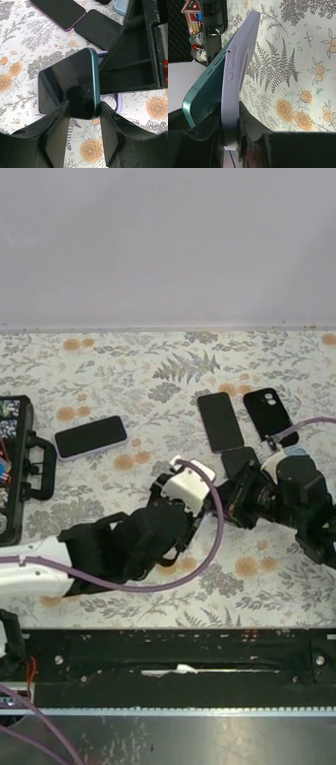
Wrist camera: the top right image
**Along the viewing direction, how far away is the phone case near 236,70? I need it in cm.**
11 centimetres.

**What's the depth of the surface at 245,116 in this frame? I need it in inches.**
4 inches.

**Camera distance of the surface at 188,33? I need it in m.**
0.59 metres.

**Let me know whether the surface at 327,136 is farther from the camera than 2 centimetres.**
Yes.

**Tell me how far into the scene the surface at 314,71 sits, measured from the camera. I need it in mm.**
206 millimetres.

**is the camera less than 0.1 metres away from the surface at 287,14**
No.

